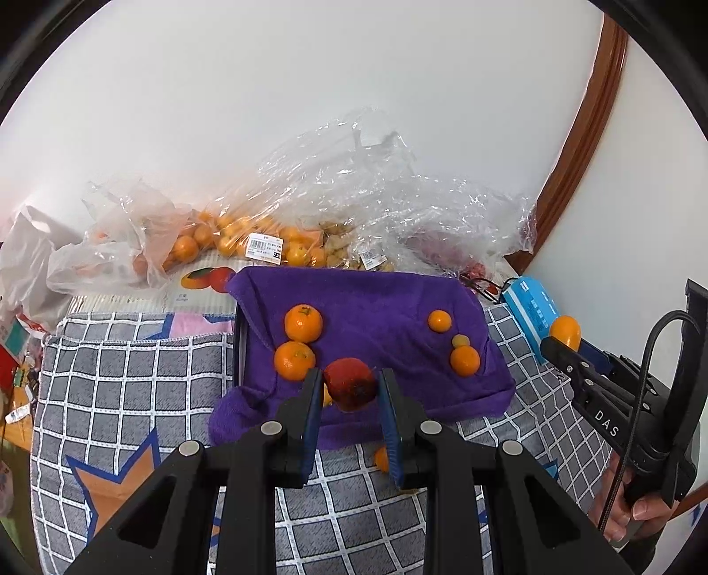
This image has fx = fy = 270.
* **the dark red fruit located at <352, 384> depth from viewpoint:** 4.5 in.
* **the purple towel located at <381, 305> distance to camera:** 14.9 in.
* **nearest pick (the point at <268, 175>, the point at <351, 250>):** The point at <268, 175>.
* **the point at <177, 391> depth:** 9.1 in.
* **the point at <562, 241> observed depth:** 20.5 in.
